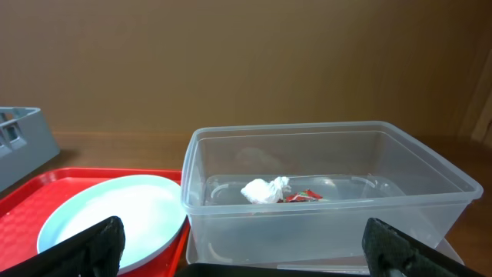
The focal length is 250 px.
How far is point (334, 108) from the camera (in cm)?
58.7
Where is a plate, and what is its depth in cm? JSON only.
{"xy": [139, 198], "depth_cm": 38.6}
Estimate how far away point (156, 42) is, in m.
0.55
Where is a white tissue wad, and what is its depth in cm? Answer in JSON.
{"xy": [262, 192], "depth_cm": 36.2}
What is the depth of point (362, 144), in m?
0.41
